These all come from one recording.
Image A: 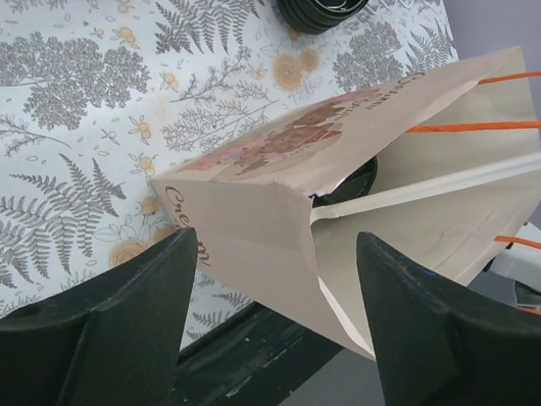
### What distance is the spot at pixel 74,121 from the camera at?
14.8 inches

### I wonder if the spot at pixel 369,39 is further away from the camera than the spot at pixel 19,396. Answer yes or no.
yes

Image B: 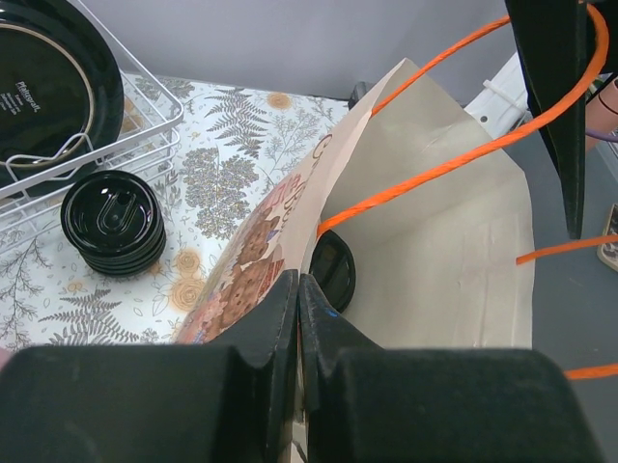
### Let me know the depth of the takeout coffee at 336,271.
12.6 inches

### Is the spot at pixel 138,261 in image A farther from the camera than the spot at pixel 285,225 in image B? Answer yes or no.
no

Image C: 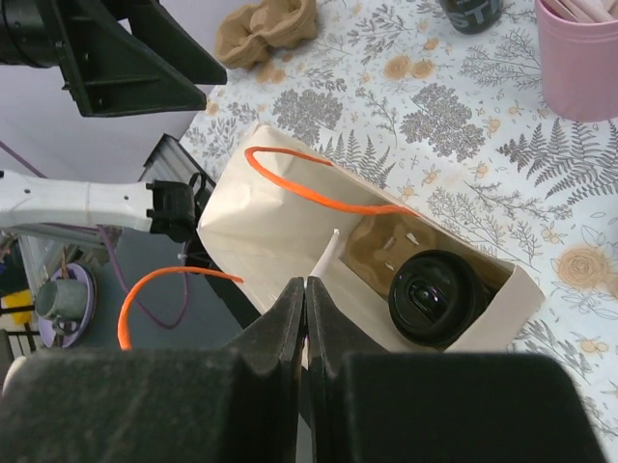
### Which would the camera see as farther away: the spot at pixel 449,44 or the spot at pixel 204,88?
the spot at pixel 204,88

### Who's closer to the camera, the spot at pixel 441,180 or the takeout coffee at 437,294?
the takeout coffee at 437,294

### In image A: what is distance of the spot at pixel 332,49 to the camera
21.2 inches

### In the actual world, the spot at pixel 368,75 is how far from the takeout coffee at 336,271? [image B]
19.1 inches

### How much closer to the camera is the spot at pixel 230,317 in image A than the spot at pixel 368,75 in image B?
8.5 inches

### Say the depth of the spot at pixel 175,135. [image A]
16.8 inches

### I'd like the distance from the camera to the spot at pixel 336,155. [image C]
23.2 inches

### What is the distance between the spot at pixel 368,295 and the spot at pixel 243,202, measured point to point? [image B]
10.1 inches

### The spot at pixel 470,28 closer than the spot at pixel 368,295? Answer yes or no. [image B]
no

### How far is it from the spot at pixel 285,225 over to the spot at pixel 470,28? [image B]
24.5 inches

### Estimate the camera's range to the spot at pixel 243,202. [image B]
20.0 inches

